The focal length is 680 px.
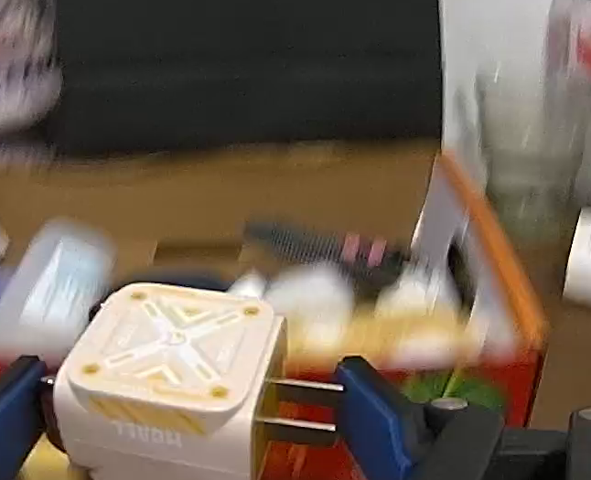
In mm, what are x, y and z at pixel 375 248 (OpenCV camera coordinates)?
(48, 5, 410)

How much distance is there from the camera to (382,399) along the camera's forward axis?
0.370ft

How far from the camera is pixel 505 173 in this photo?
0.461m

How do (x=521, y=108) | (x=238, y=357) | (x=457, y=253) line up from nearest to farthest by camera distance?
(x=238, y=357), (x=457, y=253), (x=521, y=108)

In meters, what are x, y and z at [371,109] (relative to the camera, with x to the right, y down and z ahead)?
(0.050, -0.083, 0.430)

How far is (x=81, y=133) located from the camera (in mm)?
447

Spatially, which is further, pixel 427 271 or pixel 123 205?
pixel 123 205

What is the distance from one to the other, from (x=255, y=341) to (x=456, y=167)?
0.938ft

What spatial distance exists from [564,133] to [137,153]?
0.291 metres

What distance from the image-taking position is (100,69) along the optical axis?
43.2 centimetres

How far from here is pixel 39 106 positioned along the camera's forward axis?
46.0cm

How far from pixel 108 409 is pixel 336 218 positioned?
346 mm

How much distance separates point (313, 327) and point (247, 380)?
0.146 metres

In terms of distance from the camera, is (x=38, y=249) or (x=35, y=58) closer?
(x=38, y=249)

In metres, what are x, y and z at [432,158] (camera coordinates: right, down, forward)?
(0.089, -0.052, 0.433)

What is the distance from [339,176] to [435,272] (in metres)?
0.091

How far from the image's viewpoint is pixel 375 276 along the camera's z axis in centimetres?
35.0

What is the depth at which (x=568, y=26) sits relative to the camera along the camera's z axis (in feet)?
1.559

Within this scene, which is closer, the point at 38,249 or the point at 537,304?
the point at 38,249

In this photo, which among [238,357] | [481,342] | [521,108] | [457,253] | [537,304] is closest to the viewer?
[238,357]

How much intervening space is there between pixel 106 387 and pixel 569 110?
40.3 centimetres

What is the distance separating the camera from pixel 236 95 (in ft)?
1.432

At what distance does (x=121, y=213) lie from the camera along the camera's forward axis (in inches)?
17.94
